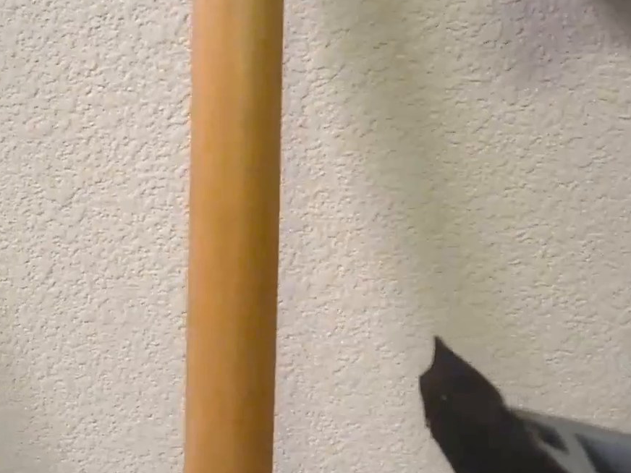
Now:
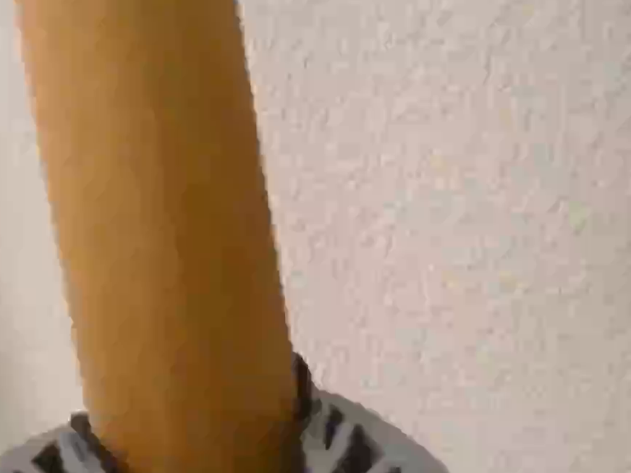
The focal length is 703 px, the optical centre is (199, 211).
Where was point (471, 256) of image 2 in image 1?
[351, 20]
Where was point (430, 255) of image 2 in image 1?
[317, 19]
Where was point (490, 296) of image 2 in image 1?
[365, 54]
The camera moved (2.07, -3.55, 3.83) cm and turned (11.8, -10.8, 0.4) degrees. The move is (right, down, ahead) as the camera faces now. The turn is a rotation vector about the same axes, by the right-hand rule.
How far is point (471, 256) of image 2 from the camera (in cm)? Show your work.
In image 1: (351, 20)
Lens distortion: small
Without the rotation = (351, 20) rotated by (-11.8, 10.8, -0.4) degrees = (489, 161)
Shift in y = 161 - 256 = -95 px
Pixels from centre = 161 - 211 = -50 px
Depth = (focal length * move down - pixels from centre * move ahead) / shift = (703 * (-3.55) - (-50) * 3.83) / (-95) = (-2495.65 - (-191.5)) / (-95) = -2304.15 / (-95) = 24.3 cm
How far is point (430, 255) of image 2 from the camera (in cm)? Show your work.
In image 1: (317, 19)
Lens distortion: small
Without the rotation = (317, 19) rotated by (-11.8, 10.8, -0.4) degrees = (452, 162)
Shift in y = 162 - 255 = -93 px
Pixels from centre = 162 - 211 = -49 px
Depth = (focal length * move down - pixels from centre * move ahead) / shift = (703 * (-3.55) - (-49) * 3.83) / (-93) = (-2495.65 - (-187.67)) / (-93) = -2307.98 / (-93) = 24.8 cm
